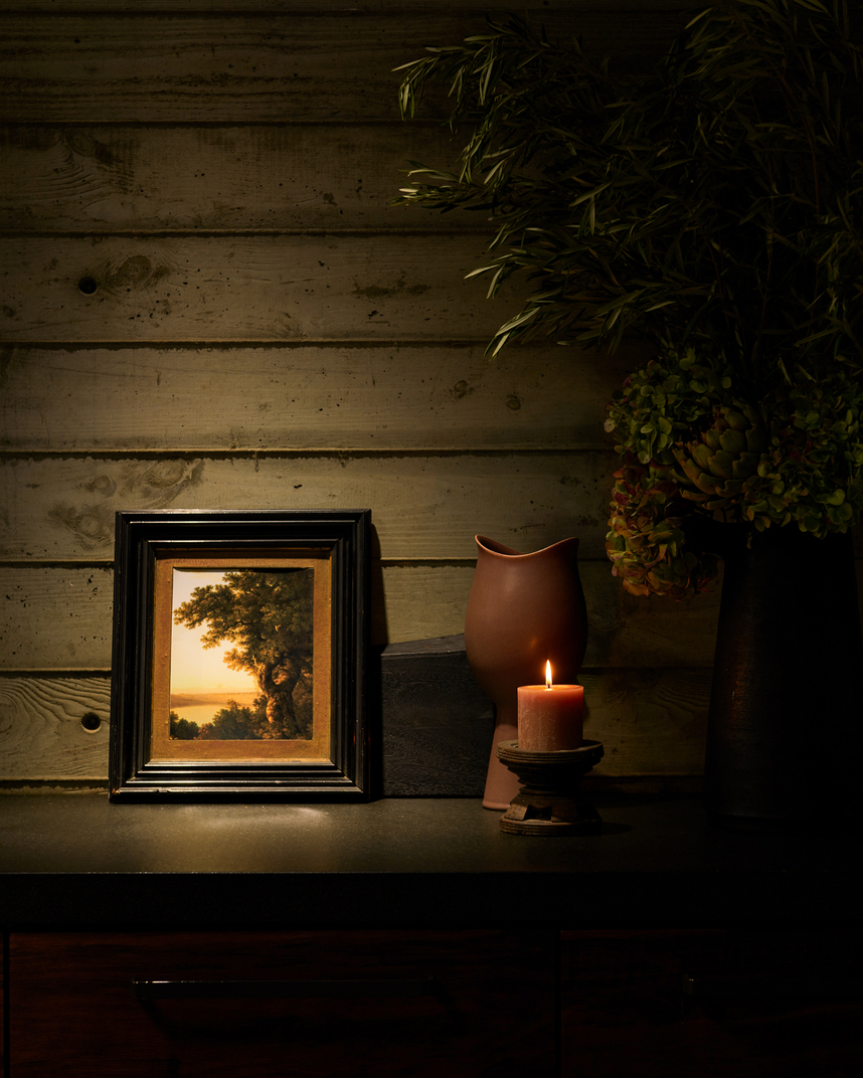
Width of the landscape painting near (240, 656) please.
0.29 m
Width of the pillar candle please.
0.06 m
Width of the wooden candle holder please.
0.09 m
Width of the terracotta pitcher please.
0.13 m
Width of the dark wooden box please.
0.12 m
